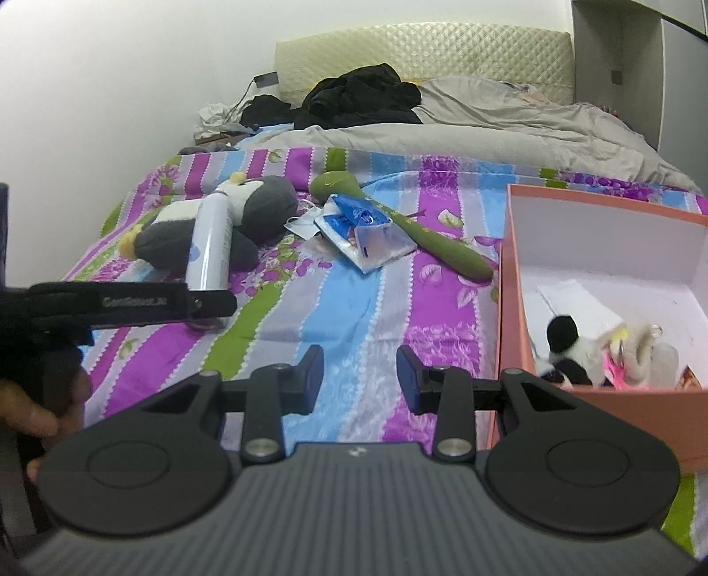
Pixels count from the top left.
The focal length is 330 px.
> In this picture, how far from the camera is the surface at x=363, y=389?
Its depth is about 28.5 cm.
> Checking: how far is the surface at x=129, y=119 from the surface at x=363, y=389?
Somewhere around 163.1 cm.
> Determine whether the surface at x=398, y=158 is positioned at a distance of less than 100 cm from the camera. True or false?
true
